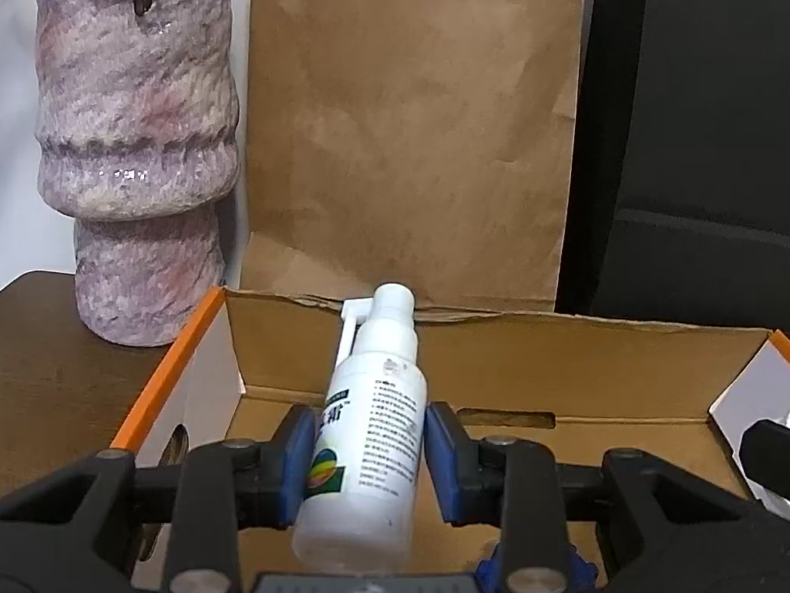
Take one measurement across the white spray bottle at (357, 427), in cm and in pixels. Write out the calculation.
Physical size ~ 2.6 cm
Edges: (320, 423), (421, 435)
Apparent size = sqrt((421 - 320)**2 + (435 - 423)**2) = 102 px
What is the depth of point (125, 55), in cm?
26.9
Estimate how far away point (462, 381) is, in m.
0.313
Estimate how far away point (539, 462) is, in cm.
9.4
